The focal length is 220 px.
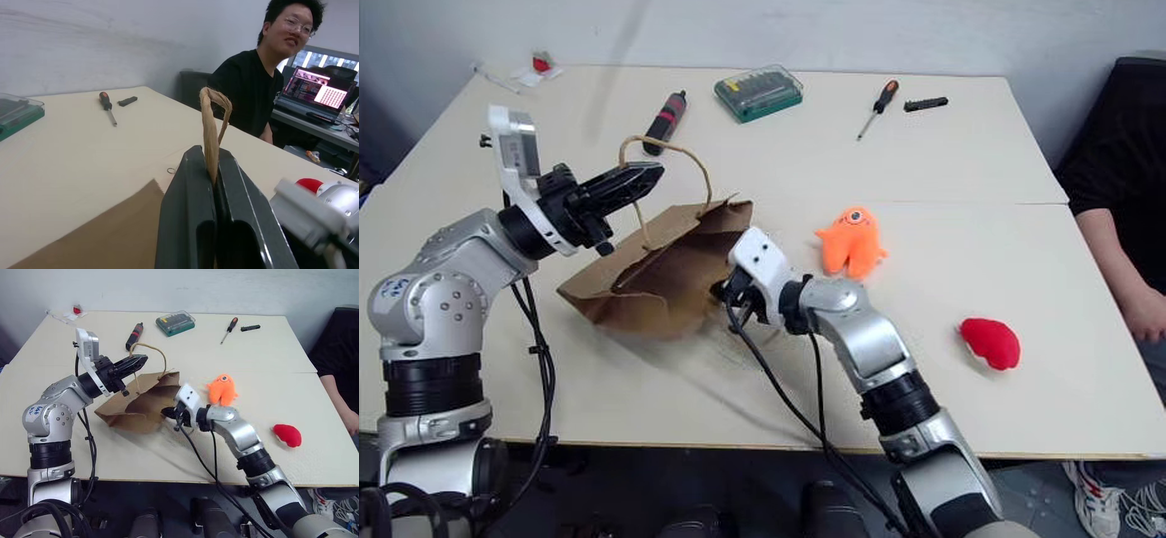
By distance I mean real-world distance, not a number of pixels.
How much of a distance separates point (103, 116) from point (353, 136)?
1.11 metres

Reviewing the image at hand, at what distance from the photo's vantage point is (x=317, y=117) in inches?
44.96

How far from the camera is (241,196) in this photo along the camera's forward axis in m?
0.06

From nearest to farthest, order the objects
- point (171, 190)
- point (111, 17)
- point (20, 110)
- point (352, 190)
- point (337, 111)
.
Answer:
point (171, 190) → point (352, 190) → point (20, 110) → point (111, 17) → point (337, 111)

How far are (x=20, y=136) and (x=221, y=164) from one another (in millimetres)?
487

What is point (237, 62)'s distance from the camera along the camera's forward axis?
2.956 feet

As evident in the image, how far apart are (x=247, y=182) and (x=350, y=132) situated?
1298 mm

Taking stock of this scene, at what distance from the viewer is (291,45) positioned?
2.819 ft

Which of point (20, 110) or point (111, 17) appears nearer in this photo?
point (20, 110)

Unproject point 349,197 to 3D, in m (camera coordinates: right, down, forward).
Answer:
(0.140, 0.051, 0.179)

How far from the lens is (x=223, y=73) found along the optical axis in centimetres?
89.8

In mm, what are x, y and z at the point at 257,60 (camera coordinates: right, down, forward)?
(322, -311, 903)

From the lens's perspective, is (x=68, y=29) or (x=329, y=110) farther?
(x=329, y=110)

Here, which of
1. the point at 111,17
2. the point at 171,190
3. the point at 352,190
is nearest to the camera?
the point at 171,190

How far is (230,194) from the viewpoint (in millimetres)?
62

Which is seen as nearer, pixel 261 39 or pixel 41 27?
pixel 41 27

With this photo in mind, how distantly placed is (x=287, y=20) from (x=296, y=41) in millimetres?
92

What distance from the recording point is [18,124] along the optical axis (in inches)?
18.16

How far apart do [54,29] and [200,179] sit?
29.75 inches

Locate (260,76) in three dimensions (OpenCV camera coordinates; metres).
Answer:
(0.340, -0.243, 0.909)

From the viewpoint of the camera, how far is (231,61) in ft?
2.97

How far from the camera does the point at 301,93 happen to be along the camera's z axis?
1.29m

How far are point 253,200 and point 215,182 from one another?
1.2 centimetres
